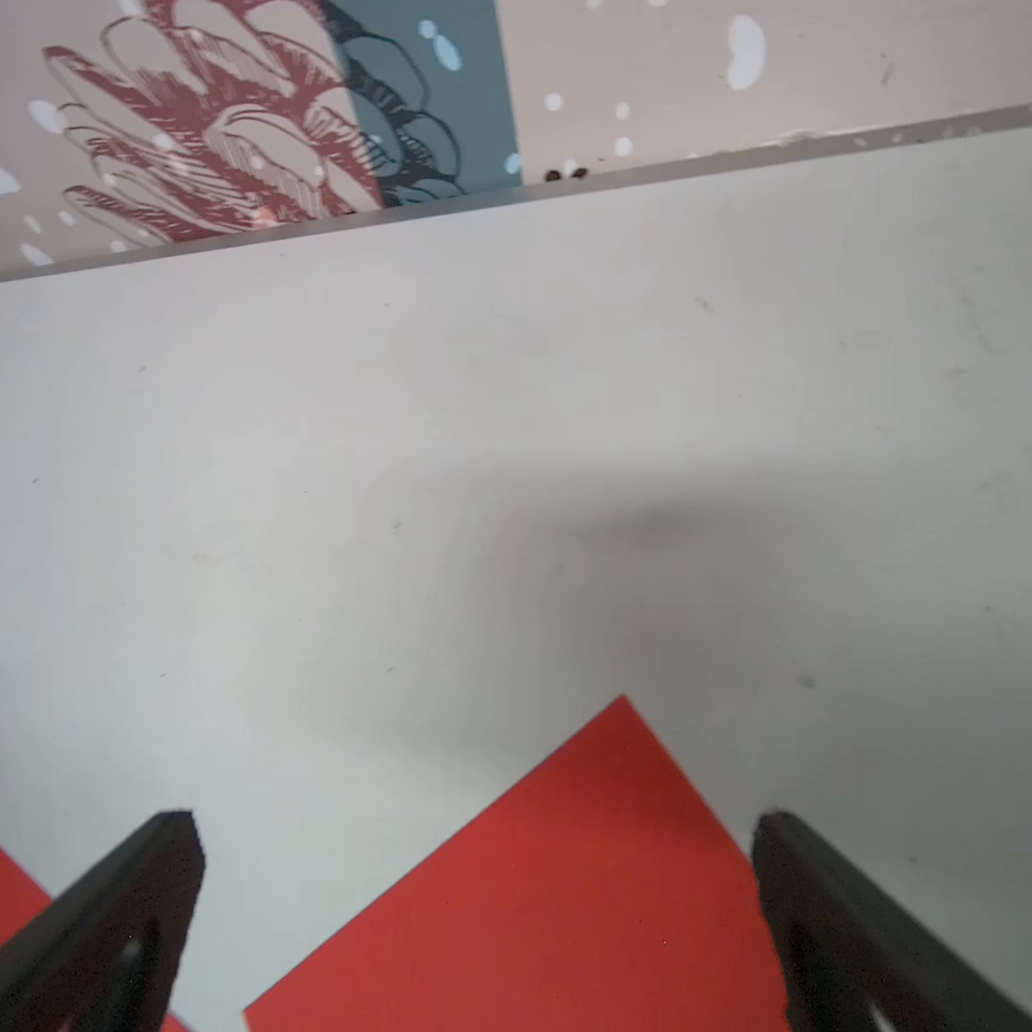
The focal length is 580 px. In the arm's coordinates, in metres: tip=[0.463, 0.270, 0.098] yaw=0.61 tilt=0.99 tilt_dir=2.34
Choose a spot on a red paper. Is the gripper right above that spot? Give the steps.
Red paper: at (578, 915)
Spot straight below the gripper: (544, 846)
Offset right in the image ≈ 0.009 m
Offset up in the image ≈ -0.016 m
Image right, in the arm's axes = (cos(yaw), sin(yaw)) = (cos(0.61), sin(0.61)) = (0.820, 0.573)
Image up, in the arm's axes = (-sin(yaw), cos(yaw)) = (-0.573, 0.820)
Move = offset right · image right + offset up · image up = 0.009 · (0.820, 0.573) + (-0.016) · (-0.573, 0.820) = (0.017, -0.008) m
New position = tip + move = (0.463, 0.270) + (0.017, -0.008) = (0.480, 0.262) m
Length of the move = √(0.017² + (-0.008)²) = 0.019 m
Lined up (within 0.02 m)? 0.019 < 0.02, so yes
